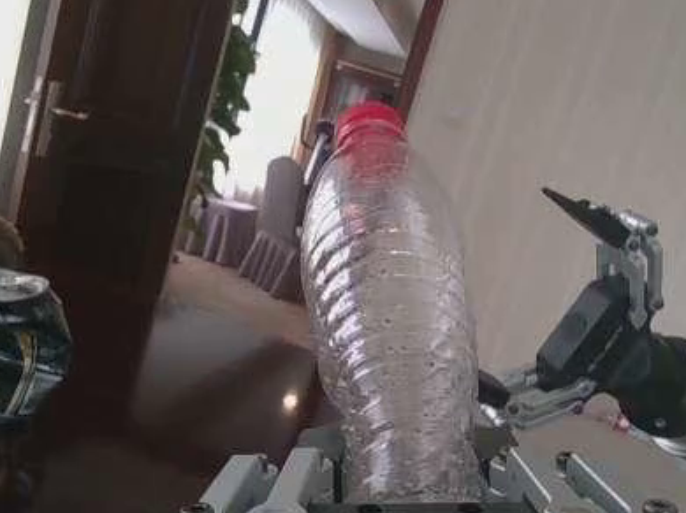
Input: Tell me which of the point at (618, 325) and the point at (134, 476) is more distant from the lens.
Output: point at (134, 476)
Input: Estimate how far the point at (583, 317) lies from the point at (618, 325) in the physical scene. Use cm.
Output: 2
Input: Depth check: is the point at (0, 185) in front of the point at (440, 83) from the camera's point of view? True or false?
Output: True
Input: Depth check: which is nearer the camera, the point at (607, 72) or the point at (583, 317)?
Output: point at (583, 317)
